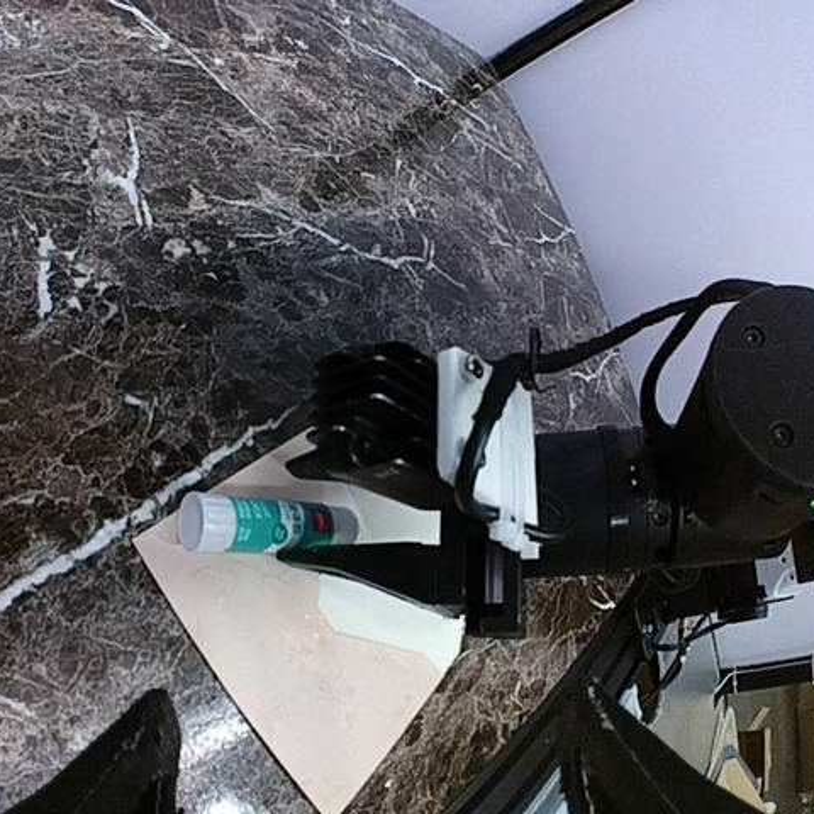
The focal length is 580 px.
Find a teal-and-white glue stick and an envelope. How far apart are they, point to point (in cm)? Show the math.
Teal-and-white glue stick: pixel (216, 524), depth ~ 21.3 cm
Envelope: pixel (329, 662), depth ~ 25.4 cm
Gap across the image ~ 8.4 cm
Depth gap = 25.4 - 21.3 = 4.1 cm
Distance = sqrt(gap across the image**2 + depth gap**2) = sqrt(8.4**2 + 4.1**2) = 9.3 cm
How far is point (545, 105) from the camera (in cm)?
78.6
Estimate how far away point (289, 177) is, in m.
0.341
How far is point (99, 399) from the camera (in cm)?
21.8
